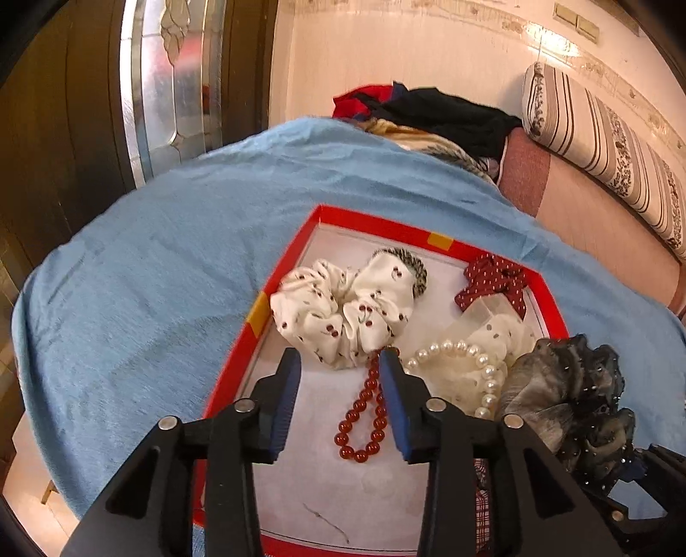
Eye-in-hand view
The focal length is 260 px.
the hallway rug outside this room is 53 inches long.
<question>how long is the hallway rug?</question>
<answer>the hallway rug is 53 inches long.</answer>
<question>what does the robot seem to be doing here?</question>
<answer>it looks like it's picking up or sorting hair accessories and beaded jewelry.</answer>
<question>What depth does the camera see pixel <469, 90> at?</question>
<answer>57.9 cm</answer>
<question>Is the blue blanket located at <172, 257> nearer the camera than the spot located at <343, 313> is? (Y/N)</question>
<answer>N</answer>
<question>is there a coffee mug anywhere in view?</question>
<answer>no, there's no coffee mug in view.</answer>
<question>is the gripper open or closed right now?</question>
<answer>it's open</answer>
